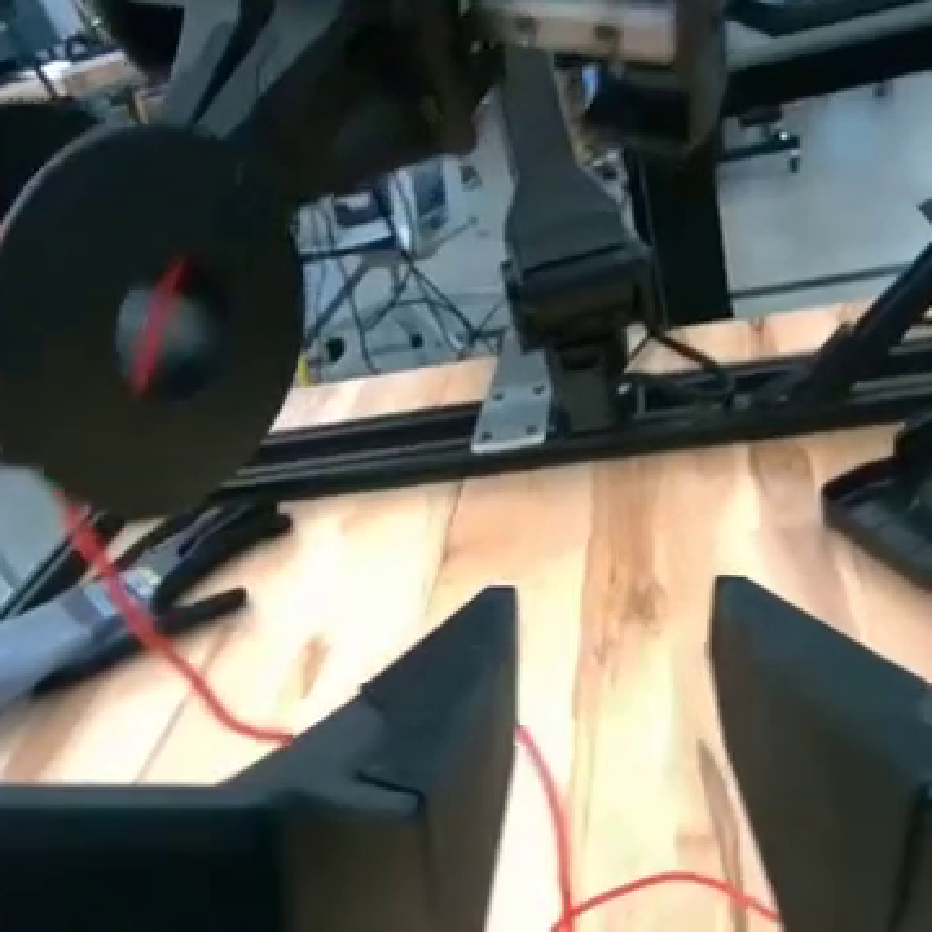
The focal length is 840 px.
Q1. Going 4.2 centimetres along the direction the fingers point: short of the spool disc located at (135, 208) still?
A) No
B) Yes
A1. B) Yes

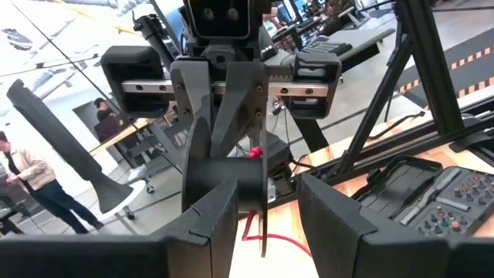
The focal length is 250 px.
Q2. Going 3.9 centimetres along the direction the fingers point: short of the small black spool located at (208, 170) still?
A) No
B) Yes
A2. A) No

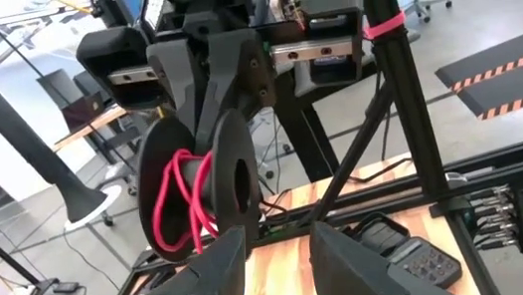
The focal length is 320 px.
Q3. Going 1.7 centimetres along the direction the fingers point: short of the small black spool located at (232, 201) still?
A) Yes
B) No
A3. A) Yes

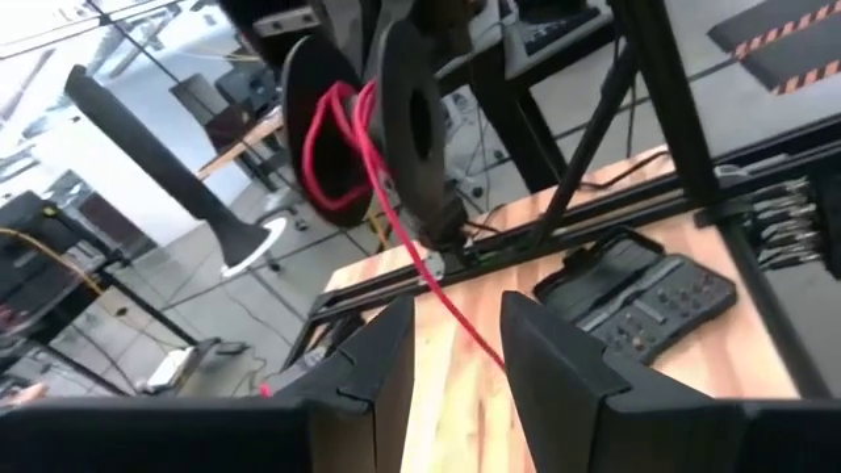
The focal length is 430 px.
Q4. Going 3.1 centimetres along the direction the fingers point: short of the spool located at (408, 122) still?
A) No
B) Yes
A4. B) Yes

